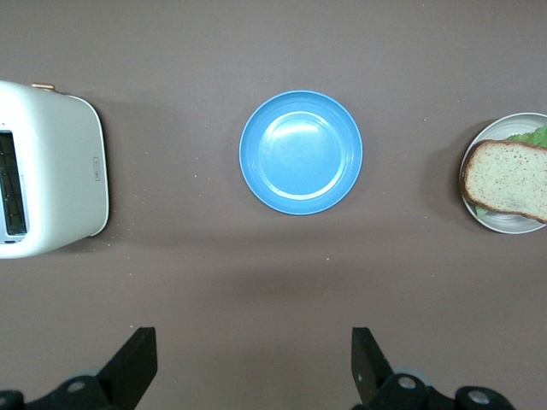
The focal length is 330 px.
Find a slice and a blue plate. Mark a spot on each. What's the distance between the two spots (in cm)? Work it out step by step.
Slice: at (504, 172), depth ≈ 51.0 cm
Blue plate: at (301, 147), depth ≈ 54.9 cm
Offset in the image plane ≈ 31.7 cm
Depth offset = 54.9 - 51.0 = 3.9 cm
Straight-line distance = √(offset in the image plane² + depth offset²) = √(31.7² + 3.9²) = 31.9 cm
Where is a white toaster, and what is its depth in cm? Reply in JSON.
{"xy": [54, 184], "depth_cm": 42.5}
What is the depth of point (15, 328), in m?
0.607
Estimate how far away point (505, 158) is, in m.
0.507
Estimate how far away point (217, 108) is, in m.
0.547
